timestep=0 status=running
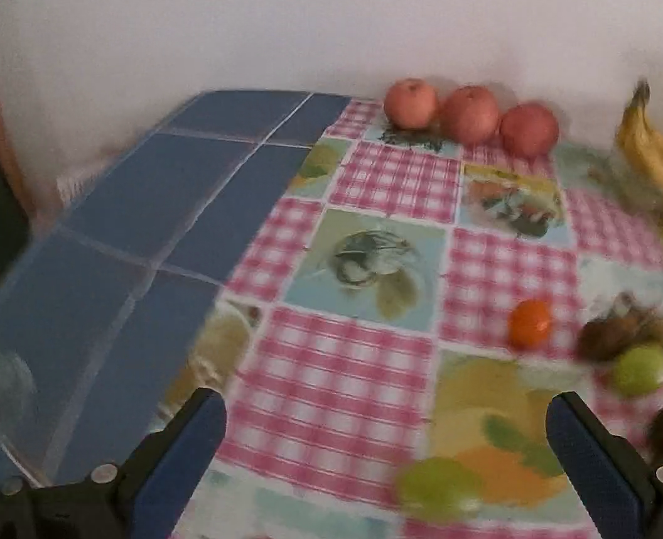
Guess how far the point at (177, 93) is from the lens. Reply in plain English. Measured from the camera, the point at (177, 93) is 63.7 centimeters away.
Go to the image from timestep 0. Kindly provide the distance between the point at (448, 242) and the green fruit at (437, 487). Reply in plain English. The segment joining the point at (448, 242) and the green fruit at (437, 487) has a length of 21.5 centimeters.
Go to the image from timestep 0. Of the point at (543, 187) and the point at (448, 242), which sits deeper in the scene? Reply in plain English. Out of the point at (543, 187) and the point at (448, 242), the one further from the camera is the point at (543, 187).
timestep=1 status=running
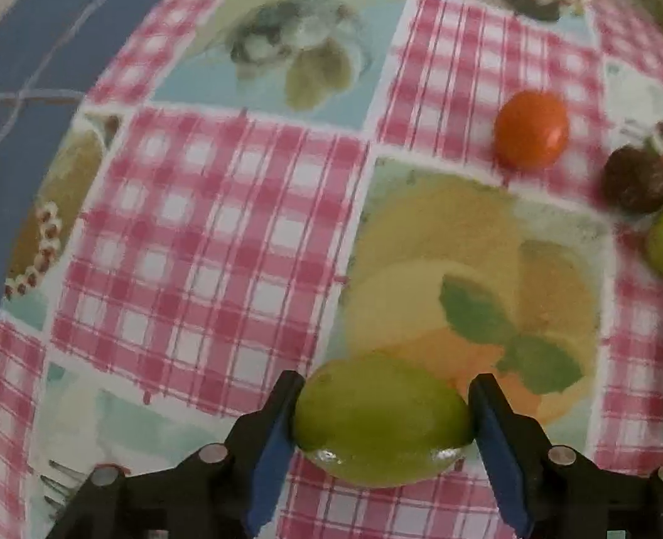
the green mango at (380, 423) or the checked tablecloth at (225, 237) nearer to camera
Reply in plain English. In this photo, of the green mango at (380, 423) and the checked tablecloth at (225, 237), the one closer to the camera is the green mango.
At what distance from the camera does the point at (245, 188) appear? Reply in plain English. The depth at the point at (245, 188) is 15.6 centimeters.
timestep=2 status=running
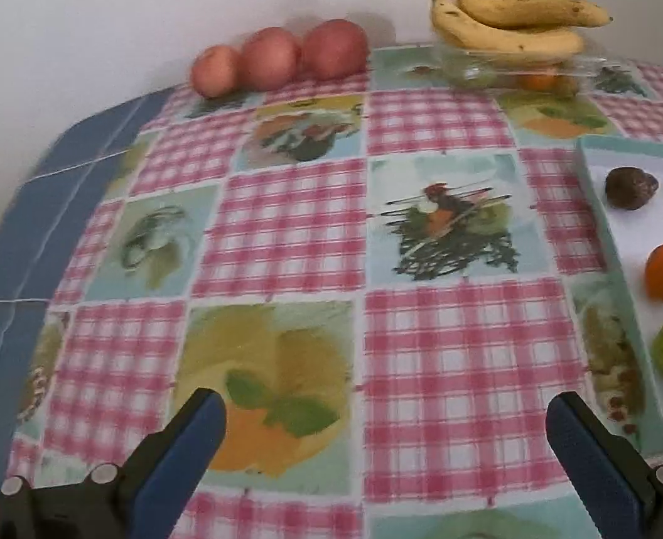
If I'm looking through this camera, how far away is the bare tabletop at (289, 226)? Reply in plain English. The depth at the bare tabletop at (289, 226) is 27.9 centimeters.
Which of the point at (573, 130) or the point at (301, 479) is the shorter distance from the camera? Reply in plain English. Of the point at (573, 130) and the point at (301, 479), the one in front from the camera's view is the point at (301, 479).
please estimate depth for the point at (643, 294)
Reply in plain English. The point at (643, 294) is at a depth of 18.2 centimeters.
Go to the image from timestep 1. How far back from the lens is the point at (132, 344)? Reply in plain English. The depth at the point at (132, 344) is 14.1 centimeters.
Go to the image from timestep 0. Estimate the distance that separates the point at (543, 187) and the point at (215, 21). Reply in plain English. The distance of the point at (543, 187) from the point at (215, 21) is about 55.5 centimeters.
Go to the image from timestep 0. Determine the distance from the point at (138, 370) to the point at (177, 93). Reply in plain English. The distance of the point at (138, 370) from the point at (177, 93) is about 57.3 centimeters.
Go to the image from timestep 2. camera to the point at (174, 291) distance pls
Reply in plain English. The image puts the point at (174, 291) at a depth of 26.6 centimeters.
